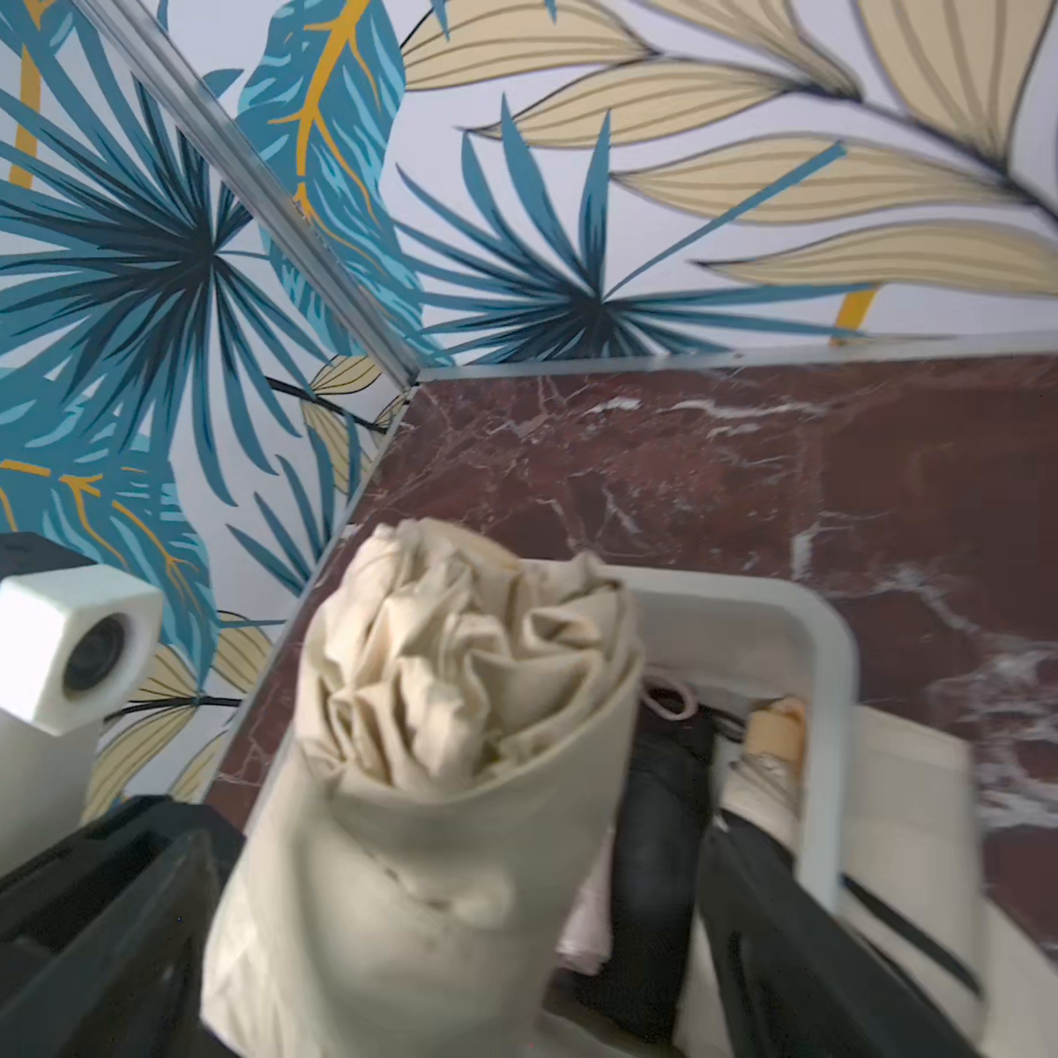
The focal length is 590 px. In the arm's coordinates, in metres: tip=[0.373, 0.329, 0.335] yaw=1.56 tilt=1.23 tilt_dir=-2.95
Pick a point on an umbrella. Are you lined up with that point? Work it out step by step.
Umbrella: pixel (453, 778)
Going straight down, the gripper lands at: (462, 860)
Gap right in the image: about 0.006 m
Gap up in the image: about 0.007 m
Image right, in the arm's axes = (cos(yaw), sin(yaw)) = (cos(1.56), sin(1.56)) = (0.011, 1.000)
Image up, in the arm's axes = (-sin(yaw), cos(yaw)) = (-1.000, 0.011)
Move = gap right * image right + gap up * image up = 0.006 * (0.011, 1.000) + 0.007 * (-1.000, 0.011) = (-0.007, 0.006) m
Goal = tip + move = (0.373, 0.329) + (-0.007, 0.006) = (0.366, 0.335) m
Distance to move = sqrt((-0.007)^2 + 0.006^2) = 0.009 m
Lined up (within 0.02 m)? 0.009 < 0.02, so yes
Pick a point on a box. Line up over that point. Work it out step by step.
Box: pixel (819, 659)
Going straight down, the gripper lands at: (462, 860)
Gap right in the image: about 0.069 m
Gap up in the image: about 0.094 m
Image right, in the arm's axes = (cos(yaw), sin(yaw)) = (cos(1.56), sin(1.56)) = (0.011, 1.000)
Image up, in the arm's axes = (-sin(yaw), cos(yaw)) = (-1.000, 0.011)
Move = gap right * image right + gap up * image up = 0.069 * (0.011, 1.000) + 0.094 * (-1.000, 0.011) = (-0.093, 0.070) m
Goal = tip + move = (0.373, 0.329) + (-0.093, 0.070) = (0.280, 0.399) m
Distance to move = sqrt((-0.093)^2 + 0.070^2) = 0.116 m
Lined up before the move (within 0.02 m)? 0.116 >= 0.02, so no
